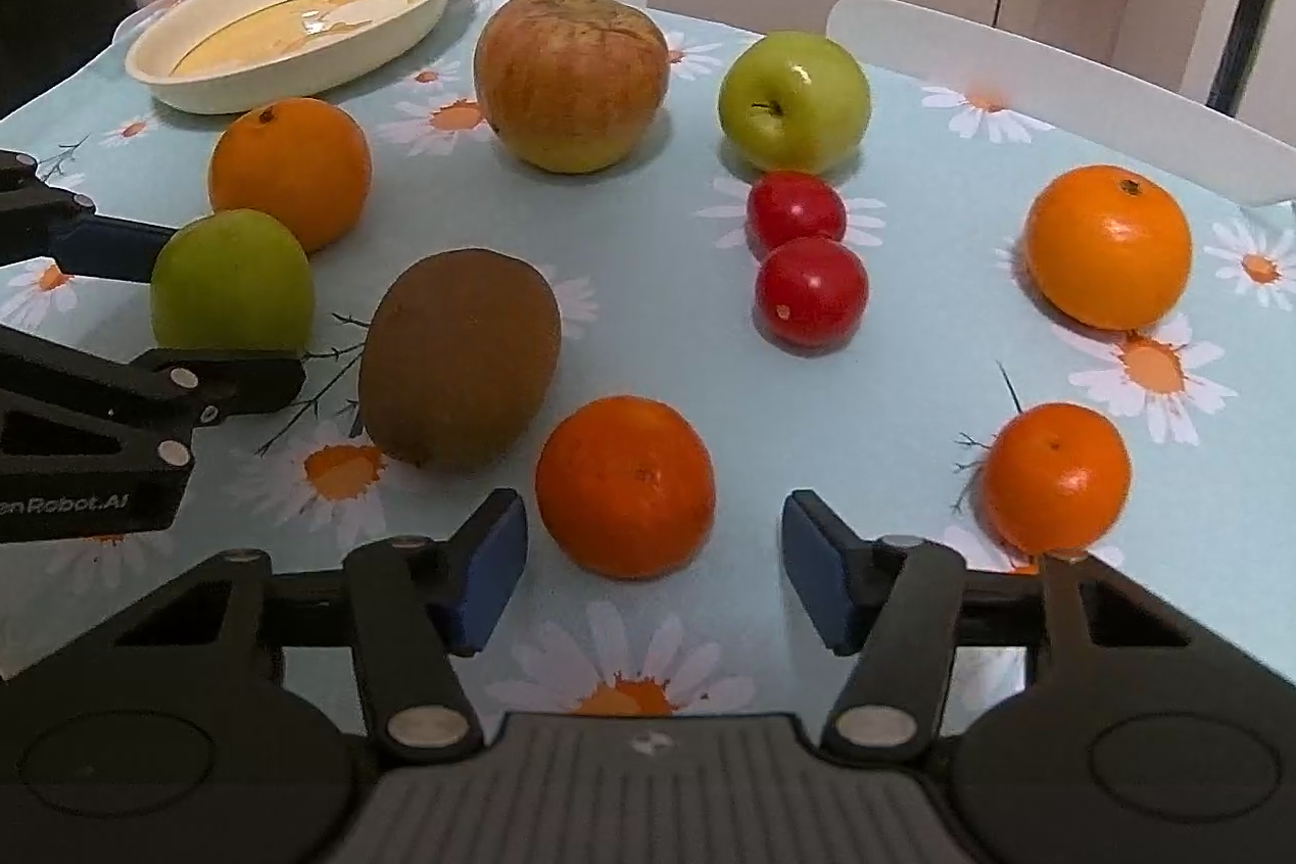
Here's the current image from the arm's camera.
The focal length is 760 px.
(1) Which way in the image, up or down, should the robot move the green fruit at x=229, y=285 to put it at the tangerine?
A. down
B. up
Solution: A
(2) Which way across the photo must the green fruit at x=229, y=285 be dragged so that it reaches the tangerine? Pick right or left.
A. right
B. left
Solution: A
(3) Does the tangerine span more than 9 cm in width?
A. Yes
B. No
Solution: B
